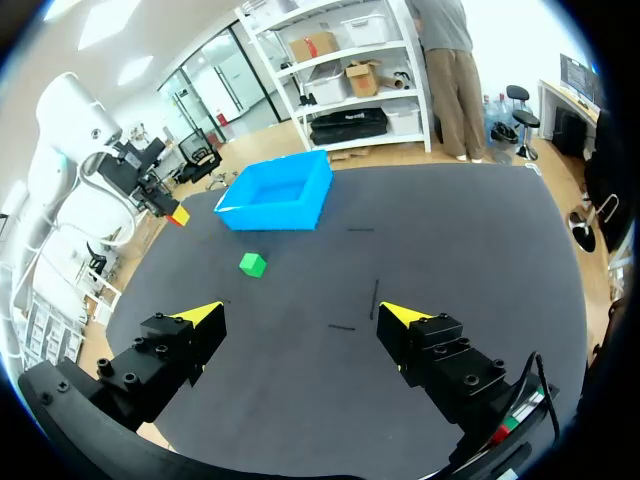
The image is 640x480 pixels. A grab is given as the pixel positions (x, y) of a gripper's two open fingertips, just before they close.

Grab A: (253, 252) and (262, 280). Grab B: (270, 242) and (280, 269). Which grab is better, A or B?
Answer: A

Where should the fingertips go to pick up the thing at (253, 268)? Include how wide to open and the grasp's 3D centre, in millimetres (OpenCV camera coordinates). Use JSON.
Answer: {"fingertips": [[238, 275], [273, 259]], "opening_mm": 76, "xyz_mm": [-94, 62, 369]}

